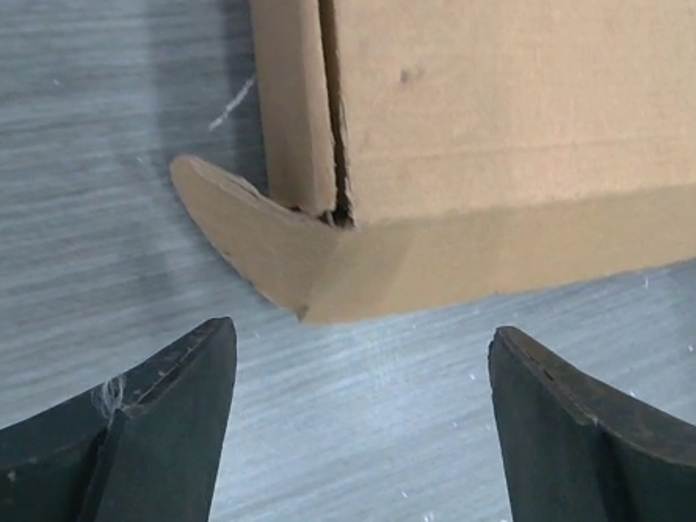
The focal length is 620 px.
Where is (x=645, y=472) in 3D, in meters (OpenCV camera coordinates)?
(0.032, 0.023, 0.065)

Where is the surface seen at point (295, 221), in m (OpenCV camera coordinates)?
(-0.014, -0.010, 0.166)

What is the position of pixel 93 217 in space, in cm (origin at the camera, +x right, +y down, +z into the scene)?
(-8.0, -1.4, 19.4)

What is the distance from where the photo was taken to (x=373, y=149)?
6.37 inches

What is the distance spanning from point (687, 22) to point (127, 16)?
0.605 feet

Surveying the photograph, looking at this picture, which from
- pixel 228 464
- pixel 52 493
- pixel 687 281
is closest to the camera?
pixel 52 493

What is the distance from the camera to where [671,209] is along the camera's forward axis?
22.6cm

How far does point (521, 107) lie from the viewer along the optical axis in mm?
179

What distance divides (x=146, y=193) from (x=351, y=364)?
0.098 m

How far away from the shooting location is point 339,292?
0.191 meters

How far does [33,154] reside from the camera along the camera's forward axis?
186 millimetres

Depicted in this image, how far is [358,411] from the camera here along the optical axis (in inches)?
9.44

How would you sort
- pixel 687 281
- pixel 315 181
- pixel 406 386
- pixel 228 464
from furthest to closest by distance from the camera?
pixel 687 281
pixel 406 386
pixel 228 464
pixel 315 181

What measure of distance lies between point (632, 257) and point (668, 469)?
211mm

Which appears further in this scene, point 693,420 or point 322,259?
point 693,420

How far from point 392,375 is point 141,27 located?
0.153m

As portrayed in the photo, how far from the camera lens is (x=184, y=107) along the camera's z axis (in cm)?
20.1

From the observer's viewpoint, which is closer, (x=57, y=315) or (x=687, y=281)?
(x=57, y=315)

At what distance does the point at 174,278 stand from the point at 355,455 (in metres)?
0.099

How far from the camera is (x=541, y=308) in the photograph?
10.67 inches

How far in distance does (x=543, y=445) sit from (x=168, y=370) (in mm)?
67

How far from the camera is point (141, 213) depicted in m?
0.200

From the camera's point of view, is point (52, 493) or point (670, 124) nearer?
point (52, 493)
